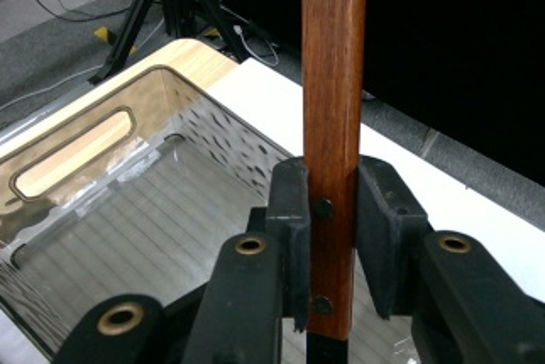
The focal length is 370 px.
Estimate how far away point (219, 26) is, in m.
1.241
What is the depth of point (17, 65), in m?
1.208
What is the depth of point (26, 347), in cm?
21.7
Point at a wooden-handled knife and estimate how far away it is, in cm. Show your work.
Location: (332, 151)
Edge pixels: (307, 166), (357, 166)
Size in pixels = 357 - 307 = 50 px
Real size ≈ 1.2 cm
Depth = focal length · real size / size in pixels = 370 · 1.2 / 50 = 8.9 cm
